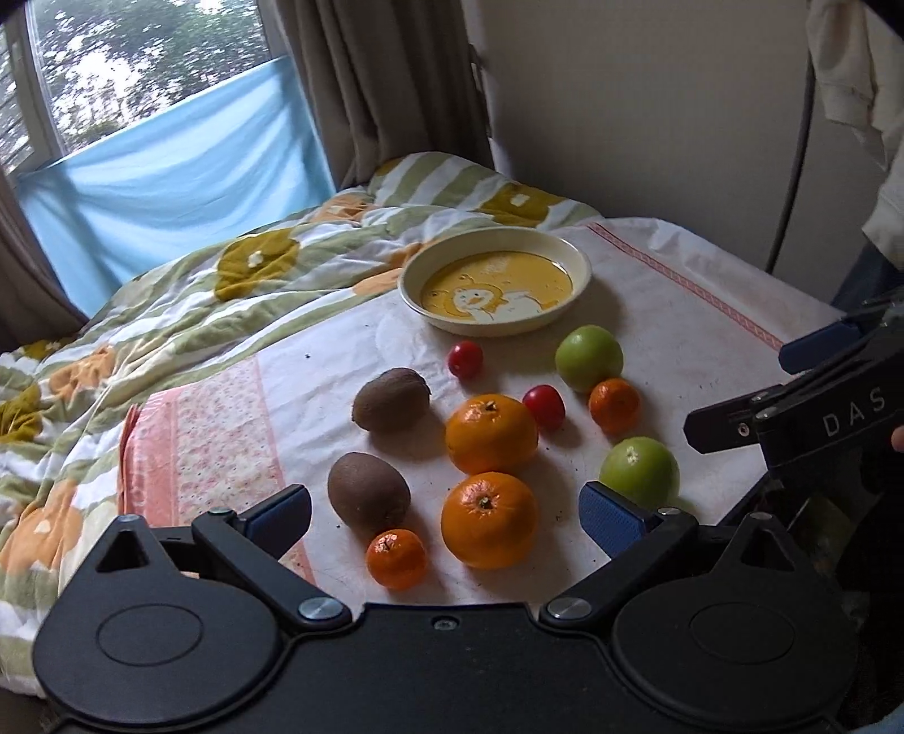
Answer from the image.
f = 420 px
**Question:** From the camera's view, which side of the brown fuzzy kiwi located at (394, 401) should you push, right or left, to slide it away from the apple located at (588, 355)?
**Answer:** Right

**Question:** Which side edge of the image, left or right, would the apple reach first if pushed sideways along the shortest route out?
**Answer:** Right

